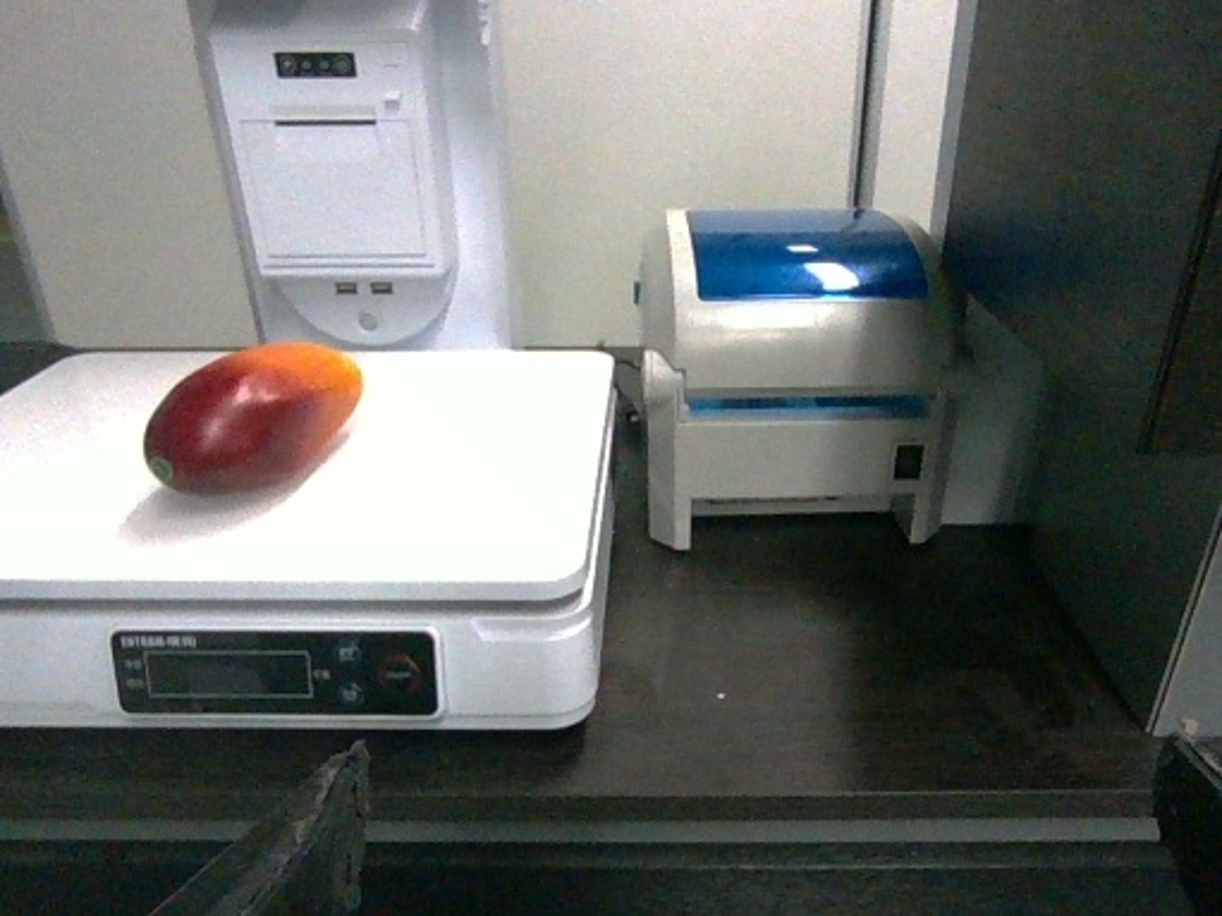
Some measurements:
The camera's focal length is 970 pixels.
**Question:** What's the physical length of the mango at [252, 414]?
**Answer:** It's 0.104 m long.

